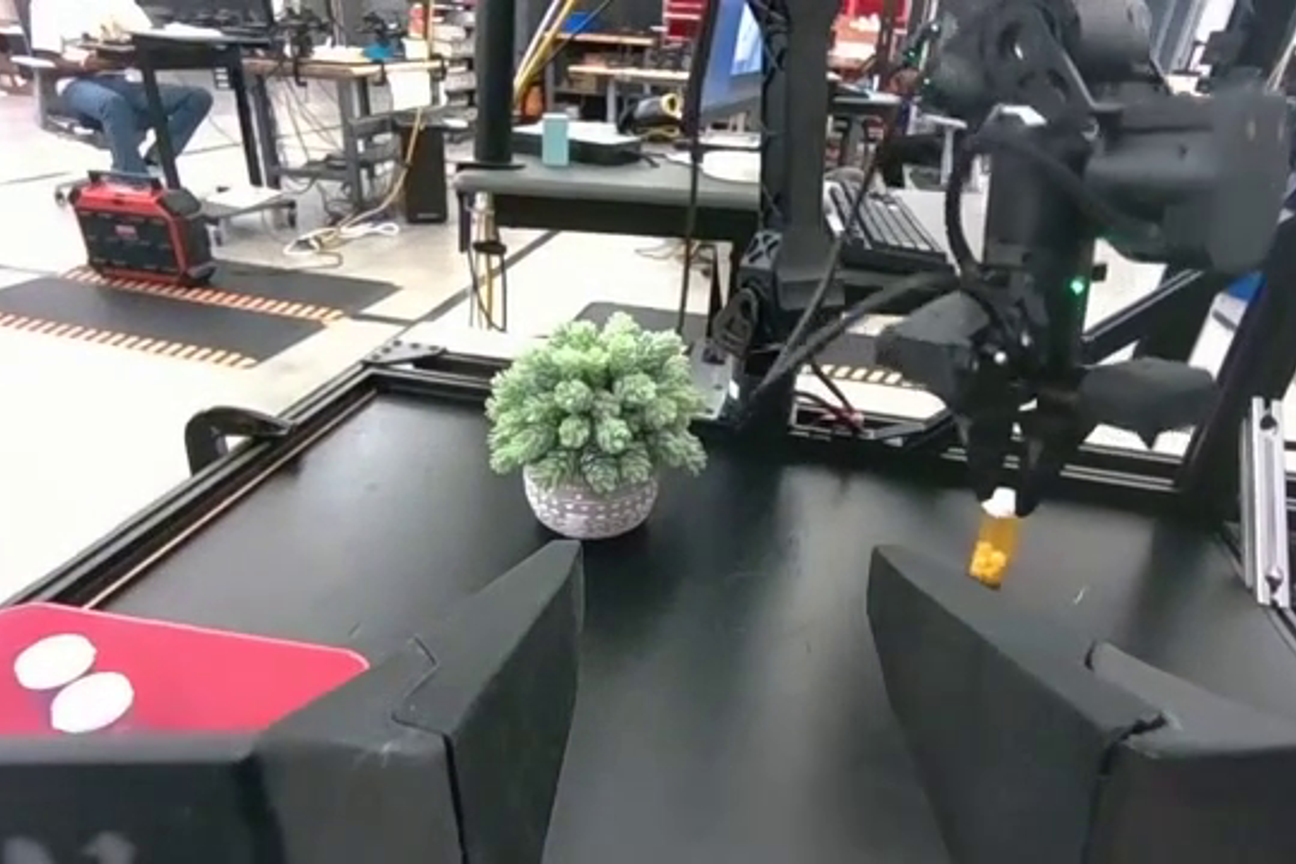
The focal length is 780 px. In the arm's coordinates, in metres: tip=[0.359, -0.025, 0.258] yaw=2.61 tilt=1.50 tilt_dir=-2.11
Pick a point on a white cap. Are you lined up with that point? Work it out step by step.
White cap: pixel (58, 658)
Spot straight below the gripper: below the picture
Gap right in the picture ≈ -0.274 m
Gap up in the picture ≈ 0.193 m
Picture right, in the arm's axes = (cos(yaw), sin(yaw)) = (cos(2.61), sin(2.61)) = (-0.862, 0.507)
Picture up, in the arm's axes = (-sin(yaw), cos(yaw)) = (-0.507, -0.862)
Move = gap right × picture right + gap up × picture up = -0.274 × (-0.862, 0.507) + 0.193 × (-0.507, -0.862) = (0.138, -0.305) m
Goal = tip + move = (0.359, -0.025) + (0.138, -0.305) = (0.497, -0.330) m
Distance to move = √(0.138² + (-0.305)²) = 0.335 m
Lined up (within 0.02 m)? 0.335 ≥ 0.02, so no
